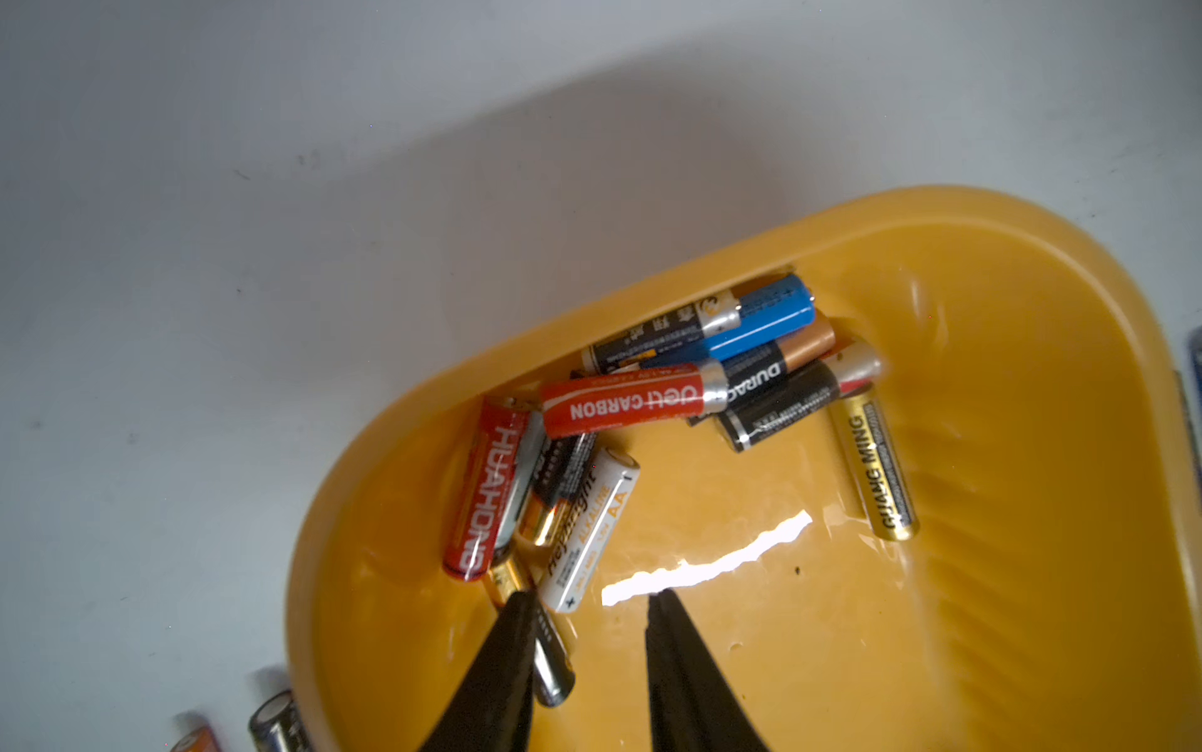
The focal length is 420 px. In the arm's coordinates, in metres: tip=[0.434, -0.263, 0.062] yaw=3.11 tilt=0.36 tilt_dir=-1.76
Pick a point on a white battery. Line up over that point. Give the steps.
White battery: at (607, 487)
Where the gripper would land: (590, 539)
Gap right in the picture ≈ 0.004 m
Gap up in the picture ≈ 0.016 m
Picture right, in the arm's axes = (cos(yaw), sin(yaw)) = (cos(3.11), sin(3.11)) = (-1.000, 0.032)
Picture up, in the arm's axes = (-sin(yaw), cos(yaw)) = (-0.032, -1.000)
Move = gap right × picture right + gap up × picture up = 0.004 × (-1.000, 0.032) + 0.016 × (-0.032, -1.000) = (-0.005, -0.016) m
Target = tip + move = (0.434, -0.263) + (-0.005, -0.016) = (0.429, -0.279) m
Distance to move = √((-0.005)² + (-0.016)²) = 0.017 m
Lined up already (within 0.02 m)? 0.017 < 0.02, so yes
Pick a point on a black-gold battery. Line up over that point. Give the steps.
Black-gold battery: at (861, 429)
Where the gripper would land: (590, 539)
Gap right in the picture ≈ 0.081 m
Gap up in the picture ≈ 0.031 m
Picture right, in the arm's axes = (cos(yaw), sin(yaw)) = (cos(3.11), sin(3.11)) = (-1.000, 0.032)
Picture up, in the arm's axes = (-sin(yaw), cos(yaw)) = (-0.032, -1.000)
Move = gap right × picture right + gap up × picture up = 0.081 × (-1.000, 0.032) + 0.031 × (-0.032, -1.000) = (-0.082, -0.028) m
Target = tip + move = (0.434, -0.263) + (-0.082, -0.028) = (0.352, -0.291) m
Distance to move = √((-0.082)² + (-0.028)²) = 0.087 m
Lined up already (within 0.02 m)? 0.087 ≥ 0.02, so no
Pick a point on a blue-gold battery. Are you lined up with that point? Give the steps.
Blue-gold battery: at (778, 306)
Where the gripper would land: (590, 539)
Gap right in the picture ≈ 0.048 m
Gap up in the picture ≈ 0.064 m
Picture right, in the arm's axes = (cos(yaw), sin(yaw)) = (cos(3.11), sin(3.11)) = (-1.000, 0.032)
Picture up, in the arm's axes = (-sin(yaw), cos(yaw)) = (-0.032, -1.000)
Move = gap right × picture right + gap up × picture up = 0.048 × (-1.000, 0.032) + 0.064 × (-0.032, -1.000) = (-0.050, -0.062) m
Target = tip + move = (0.434, -0.263) + (-0.050, -0.062) = (0.384, -0.325) m
Distance to move = √((-0.050)² + (-0.062)²) = 0.080 m
Lined up (within 0.02 m)? 0.080 ≥ 0.02, so no
